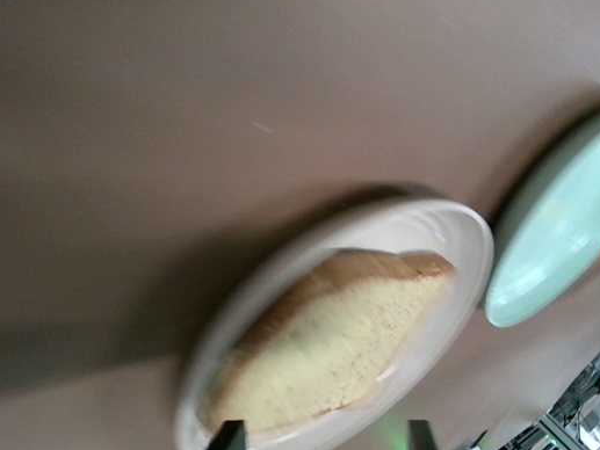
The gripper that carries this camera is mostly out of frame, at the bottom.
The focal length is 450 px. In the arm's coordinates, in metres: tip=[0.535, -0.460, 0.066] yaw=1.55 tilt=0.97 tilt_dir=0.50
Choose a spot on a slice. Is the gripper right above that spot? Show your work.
Slice: pixel (317, 350)
Going straight down, the gripper lands at: (273, 364)
Error right in the image: about 0.019 m
Error up in the image: about -0.007 m, after correcting for the viewing angle (in raw pixels, the point is above the landing spot)
Image right, in the arm's axes = (cos(yaw), sin(yaw)) = (cos(1.55), sin(1.55)) = (0.021, 1.000)
Image up, in the arm's axes = (-sin(yaw), cos(yaw)) = (-1.000, 0.021)
Move = error right * image right + error up * image up = 0.019 * (0.021, 1.000) + (-0.007) * (-1.000, 0.021) = (0.007, 0.019) m
New position = tip + move = (0.535, -0.460) + (0.007, 0.019) = (0.542, -0.441) m
Length of the move = sqrt(0.007^2 + 0.019^2) = 0.02025 m
Lined up (within 0.02 m)? 0.02025 >= 0.02, so no
